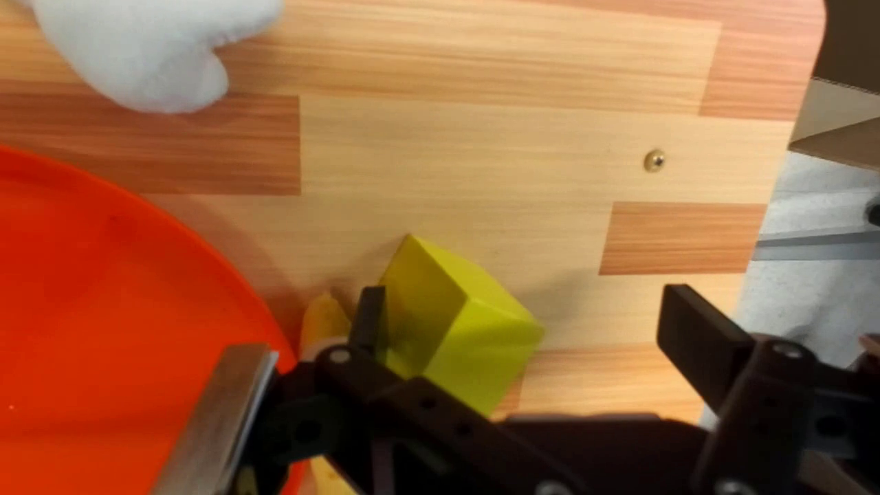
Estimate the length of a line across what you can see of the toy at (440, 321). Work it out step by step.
Physical span ≈ 5.3 cm
Edges: (384, 288), (523, 371)
Span in pixels = sqrt((523 - 384)^2 + (371 - 288)^2) = 162 px
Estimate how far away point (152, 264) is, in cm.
16.0
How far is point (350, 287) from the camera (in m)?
0.179
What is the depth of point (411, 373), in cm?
14.0
